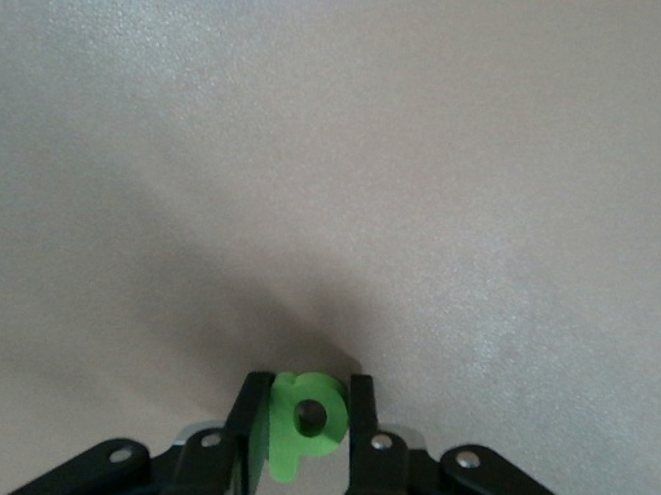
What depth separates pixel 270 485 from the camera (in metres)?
0.167

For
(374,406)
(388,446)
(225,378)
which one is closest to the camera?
(388,446)

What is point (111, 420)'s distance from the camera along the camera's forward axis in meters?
0.161

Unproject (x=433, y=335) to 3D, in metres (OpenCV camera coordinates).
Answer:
(0.034, 0.029, 0.164)

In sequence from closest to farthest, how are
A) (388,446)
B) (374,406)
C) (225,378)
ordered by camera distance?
(388,446)
(374,406)
(225,378)

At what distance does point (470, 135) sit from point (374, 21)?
46 mm

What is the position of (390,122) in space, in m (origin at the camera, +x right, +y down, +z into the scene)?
(0.018, -0.039, 0.154)

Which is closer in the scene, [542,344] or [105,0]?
[105,0]

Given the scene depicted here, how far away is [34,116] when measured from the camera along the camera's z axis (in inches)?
5.78

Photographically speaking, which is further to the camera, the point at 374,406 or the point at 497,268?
the point at 497,268

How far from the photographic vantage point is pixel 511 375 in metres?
0.168

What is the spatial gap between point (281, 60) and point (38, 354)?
0.385 ft

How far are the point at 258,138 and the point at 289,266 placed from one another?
41 mm

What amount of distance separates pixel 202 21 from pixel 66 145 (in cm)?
5.5

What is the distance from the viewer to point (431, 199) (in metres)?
0.158

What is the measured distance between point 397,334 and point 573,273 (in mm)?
62

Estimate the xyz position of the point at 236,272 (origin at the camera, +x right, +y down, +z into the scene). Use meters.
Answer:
(-0.029, 0.008, 0.157)

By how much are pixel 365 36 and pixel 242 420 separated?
11.6 cm

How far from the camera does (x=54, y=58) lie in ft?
0.476

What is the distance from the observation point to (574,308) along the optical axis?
166 mm

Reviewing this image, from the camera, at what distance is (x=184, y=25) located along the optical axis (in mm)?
146

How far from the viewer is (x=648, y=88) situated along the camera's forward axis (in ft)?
0.517

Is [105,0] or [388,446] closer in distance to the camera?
[388,446]
